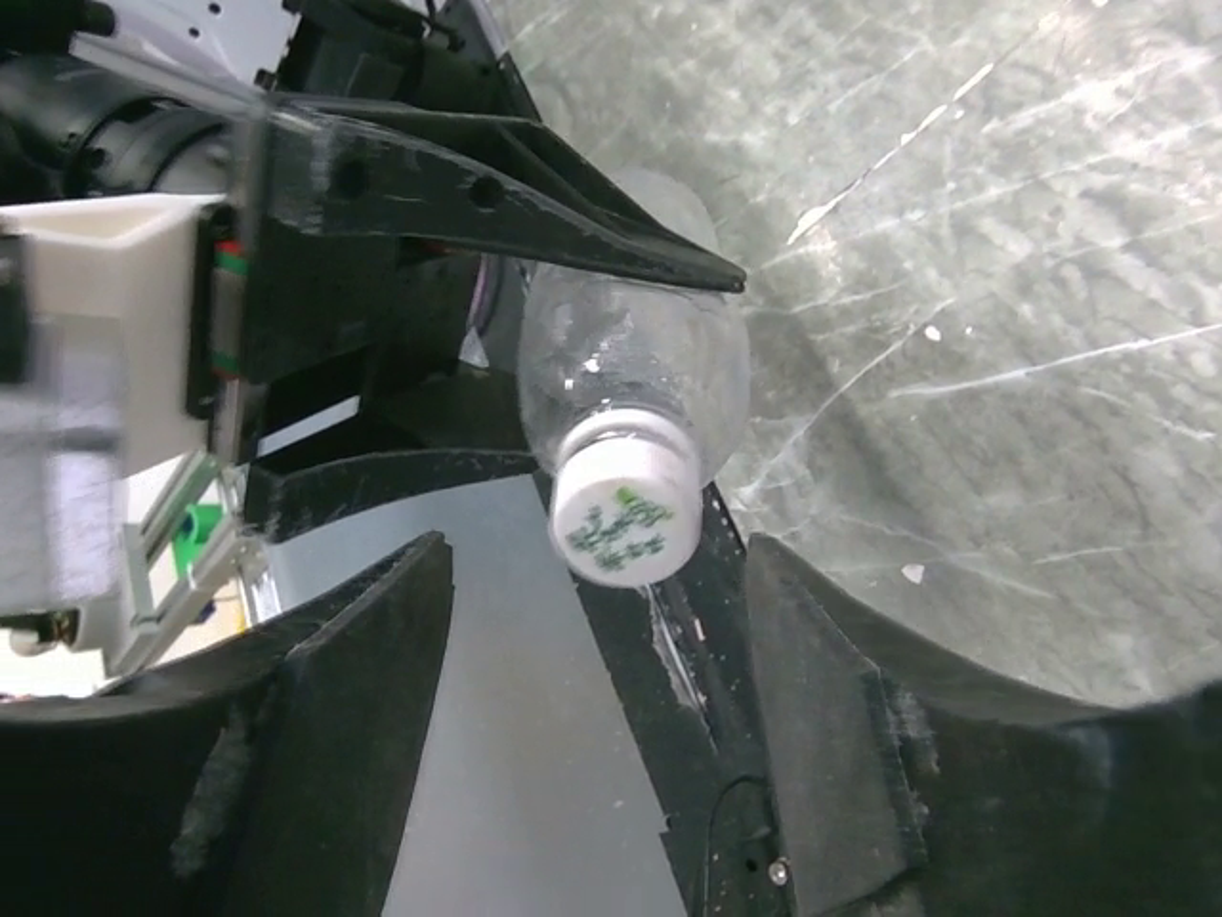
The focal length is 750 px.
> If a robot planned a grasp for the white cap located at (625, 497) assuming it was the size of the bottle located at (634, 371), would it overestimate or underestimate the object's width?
Overestimate
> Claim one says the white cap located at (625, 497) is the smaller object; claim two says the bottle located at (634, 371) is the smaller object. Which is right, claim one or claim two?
Claim one
